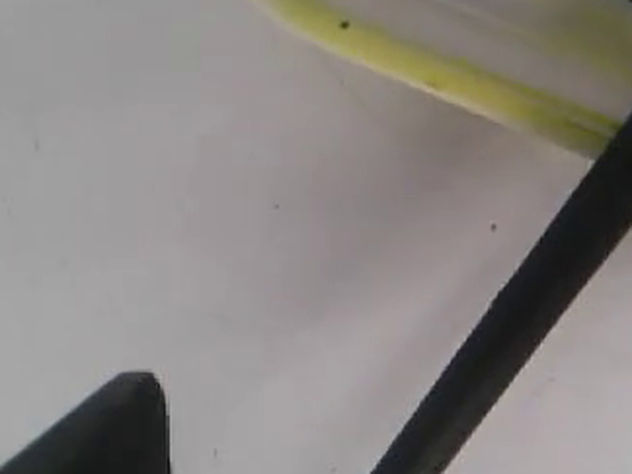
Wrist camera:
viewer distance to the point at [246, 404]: 0.218 m
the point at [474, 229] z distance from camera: 0.193 m
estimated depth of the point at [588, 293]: 0.189 m
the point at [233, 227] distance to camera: 0.211 m
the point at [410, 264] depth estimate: 0.199 m
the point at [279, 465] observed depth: 0.218 m
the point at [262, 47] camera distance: 0.201 m
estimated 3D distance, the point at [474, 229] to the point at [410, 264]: 0.016 m
